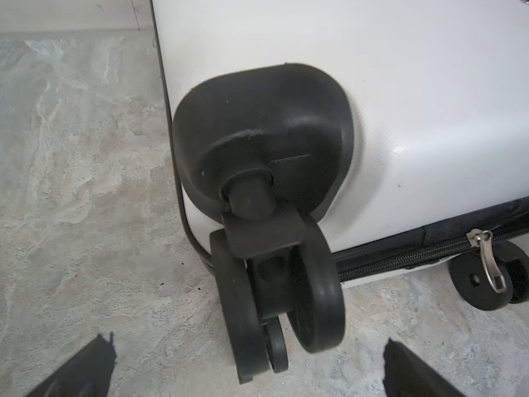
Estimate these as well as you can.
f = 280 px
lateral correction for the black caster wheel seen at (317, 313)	right
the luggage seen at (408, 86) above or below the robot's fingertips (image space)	above
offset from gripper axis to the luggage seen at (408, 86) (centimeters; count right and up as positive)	[+7.7, +6.8]
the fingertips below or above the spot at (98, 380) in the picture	above
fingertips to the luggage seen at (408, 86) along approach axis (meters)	0.075
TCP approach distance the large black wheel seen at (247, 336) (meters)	0.011
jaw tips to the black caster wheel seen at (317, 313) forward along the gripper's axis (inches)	0.5
